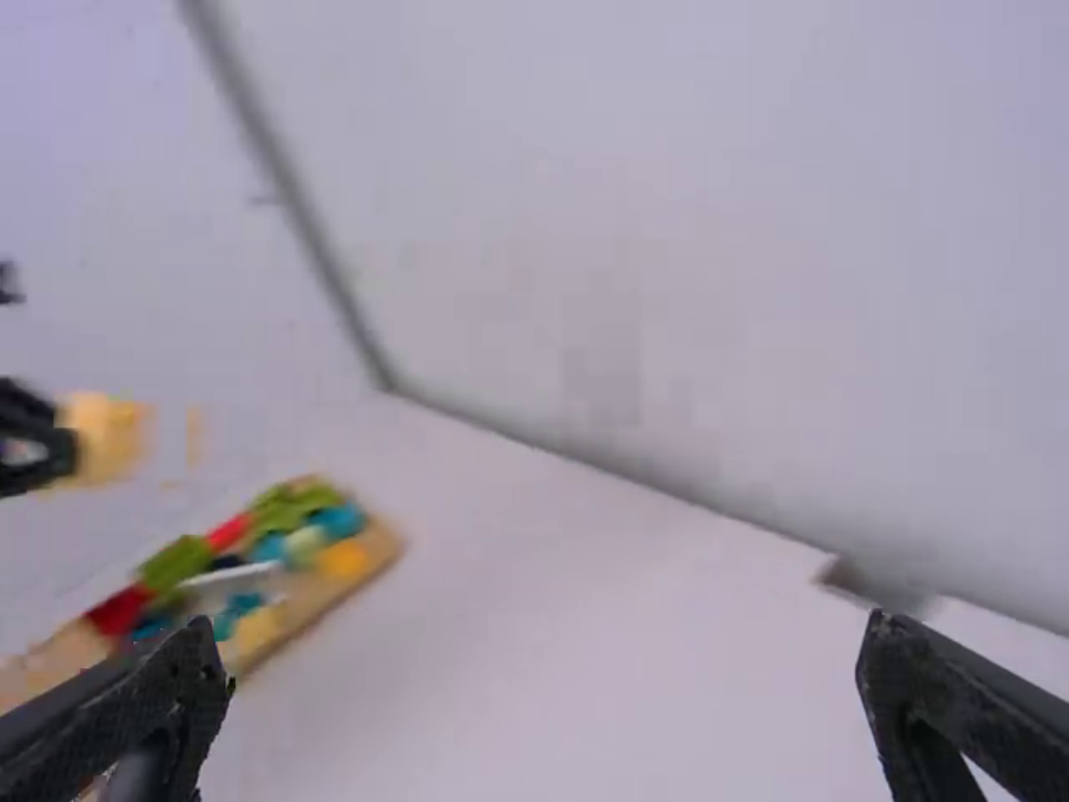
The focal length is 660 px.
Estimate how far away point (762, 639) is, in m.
0.398
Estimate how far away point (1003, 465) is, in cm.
34.0
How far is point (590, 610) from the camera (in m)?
0.464
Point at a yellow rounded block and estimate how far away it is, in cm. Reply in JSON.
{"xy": [343, 560], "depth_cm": 60.2}
